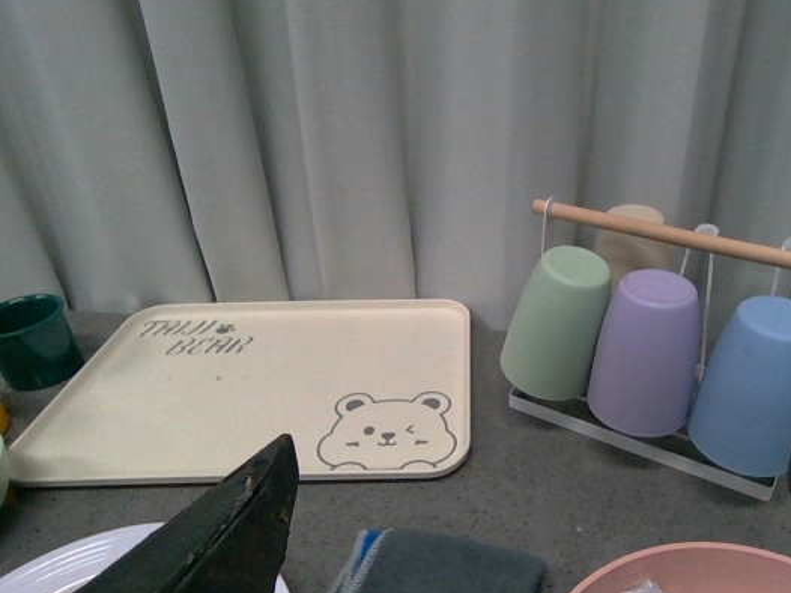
Is the cup rack @ x=672, y=450 positioned less than 20 centimetres from the arm's fingertips? Return a boolean. false
In this image, how far are the gripper's fingertips from the plate @ x=45, y=580? Roughly is fine. Spell it out. forty-two centimetres
